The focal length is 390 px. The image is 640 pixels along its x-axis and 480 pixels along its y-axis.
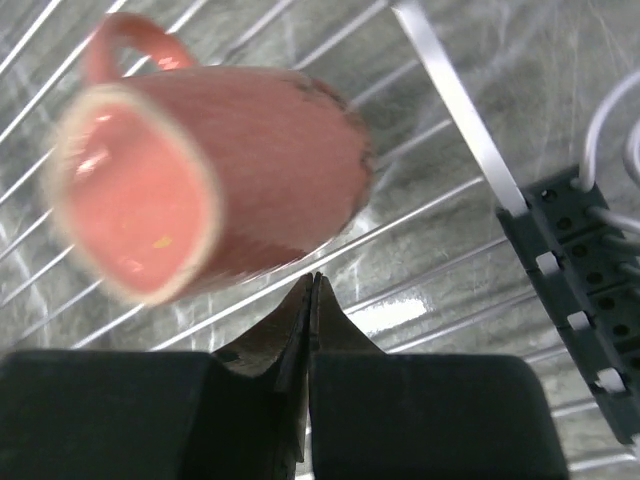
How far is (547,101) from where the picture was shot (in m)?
0.165

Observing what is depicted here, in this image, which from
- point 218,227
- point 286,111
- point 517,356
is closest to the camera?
point 218,227

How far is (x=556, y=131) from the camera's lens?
0.547 ft

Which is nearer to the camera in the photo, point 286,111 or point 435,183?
point 286,111

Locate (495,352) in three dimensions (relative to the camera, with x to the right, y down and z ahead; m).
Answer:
(0.085, 0.058, 0.197)

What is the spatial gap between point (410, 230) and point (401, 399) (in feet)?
0.557

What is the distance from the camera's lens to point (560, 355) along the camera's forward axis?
0.615 feet

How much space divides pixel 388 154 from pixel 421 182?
2.1 centimetres

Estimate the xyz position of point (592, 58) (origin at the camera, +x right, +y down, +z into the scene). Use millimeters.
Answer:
(107, -73, 157)

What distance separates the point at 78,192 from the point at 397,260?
0.147 meters

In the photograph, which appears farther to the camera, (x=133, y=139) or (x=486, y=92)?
(x=486, y=92)

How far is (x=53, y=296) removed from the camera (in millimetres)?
292

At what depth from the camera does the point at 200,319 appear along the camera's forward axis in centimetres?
25.2

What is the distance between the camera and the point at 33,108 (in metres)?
0.255

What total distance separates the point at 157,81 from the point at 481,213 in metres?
0.149

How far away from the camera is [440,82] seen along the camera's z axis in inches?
6.94

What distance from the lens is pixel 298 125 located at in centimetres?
10.7

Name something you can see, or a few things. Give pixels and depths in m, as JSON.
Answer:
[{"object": "small reddish-brown mug", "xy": [210, 180], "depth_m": 0.081}]
